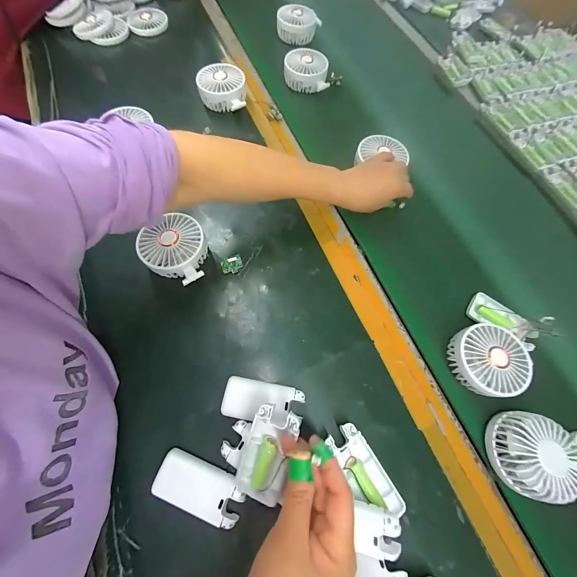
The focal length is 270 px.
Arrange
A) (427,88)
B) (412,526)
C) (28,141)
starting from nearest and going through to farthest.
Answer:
1. (28,141)
2. (412,526)
3. (427,88)

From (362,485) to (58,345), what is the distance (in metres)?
0.315

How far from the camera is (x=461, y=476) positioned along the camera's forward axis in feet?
0.987

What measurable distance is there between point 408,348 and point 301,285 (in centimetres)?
16.9

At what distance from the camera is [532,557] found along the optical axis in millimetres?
278

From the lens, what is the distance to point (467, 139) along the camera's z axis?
53.8 centimetres

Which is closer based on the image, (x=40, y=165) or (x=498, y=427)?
(x=40, y=165)

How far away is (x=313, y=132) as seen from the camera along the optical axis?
0.732 metres

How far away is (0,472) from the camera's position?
0.191 metres

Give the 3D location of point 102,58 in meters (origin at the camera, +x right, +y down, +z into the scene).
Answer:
(-0.404, -0.500, 0.581)

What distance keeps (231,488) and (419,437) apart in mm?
219

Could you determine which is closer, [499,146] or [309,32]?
[499,146]

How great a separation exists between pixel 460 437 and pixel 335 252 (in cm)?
28.2

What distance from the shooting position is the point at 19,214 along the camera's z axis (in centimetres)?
18.1

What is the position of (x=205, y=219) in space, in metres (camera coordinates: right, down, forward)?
(-0.129, -0.108, 0.419)

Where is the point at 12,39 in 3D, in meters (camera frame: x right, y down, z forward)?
(-0.551, -0.498, 0.534)

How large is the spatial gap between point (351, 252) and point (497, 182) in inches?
13.27

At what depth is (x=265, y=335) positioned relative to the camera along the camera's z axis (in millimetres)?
360

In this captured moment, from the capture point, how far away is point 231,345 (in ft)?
1.147

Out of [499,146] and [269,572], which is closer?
[269,572]

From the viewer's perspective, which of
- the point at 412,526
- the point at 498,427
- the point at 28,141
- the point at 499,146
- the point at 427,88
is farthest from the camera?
the point at 427,88

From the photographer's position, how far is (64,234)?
21.2 cm

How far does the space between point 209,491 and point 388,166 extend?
46.7cm
